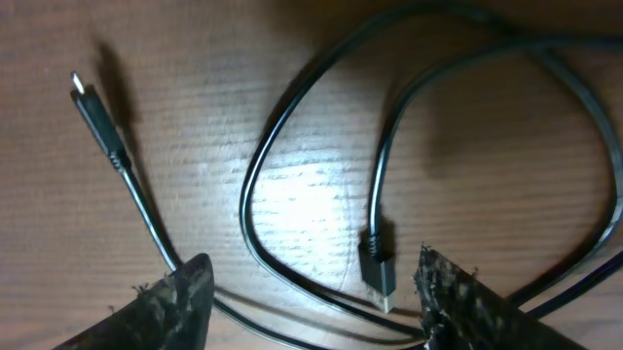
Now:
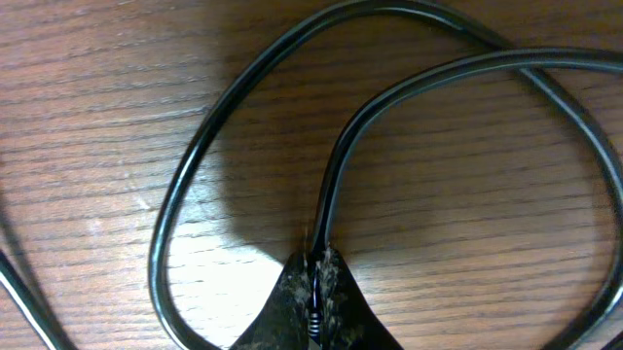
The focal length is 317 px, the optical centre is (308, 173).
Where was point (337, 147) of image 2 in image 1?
[387, 112]
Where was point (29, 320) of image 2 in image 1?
[151, 236]
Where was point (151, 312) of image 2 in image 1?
[237, 234]
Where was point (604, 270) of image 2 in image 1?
[597, 216]
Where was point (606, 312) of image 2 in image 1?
[596, 250]
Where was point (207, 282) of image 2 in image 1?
[281, 214]
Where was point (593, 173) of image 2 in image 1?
[593, 137]
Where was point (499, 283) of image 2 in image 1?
[509, 224]
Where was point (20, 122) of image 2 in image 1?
[156, 90]
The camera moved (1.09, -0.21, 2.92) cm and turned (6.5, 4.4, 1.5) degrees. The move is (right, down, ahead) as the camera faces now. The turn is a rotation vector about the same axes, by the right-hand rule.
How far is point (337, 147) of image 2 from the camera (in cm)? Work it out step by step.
Match in image 1: (387, 112)
Lens distortion: small
Corrected for the turn = (387, 112) rotated by (-6.5, -4.4, -1.5) degrees = (359, 148)
Disparity in x = 359 − 337 = 22 px
Pixels from centre = 359 − 308 = 51 px
Depth = (focal length × move right − pixels from centre × move ahead) / disparity = (317 × 1.09 − 51 × 2.92) / 22 = (345.53 − 148.92) / 22 = 196.61 / 22 = 8.9 cm
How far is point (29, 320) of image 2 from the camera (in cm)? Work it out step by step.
Match in image 1: (151, 236)
Lens distortion: small
Corrected for the turn = (151, 236) rotated by (-6.5, -4.4, -1.5) degrees = (116, 283)
Disparity in x = 116 − 29 = 87 px
Pixels from centre = 116 − 308 = -192 px
Depth = (focal length × move right − pixels from centre × move ahead) / disparity = (317 × 1.09 − (-192) × 2.92) / 87 = (345.53 − (-560.64)) / 87 = 906.17 / 87 = 10.4 cm
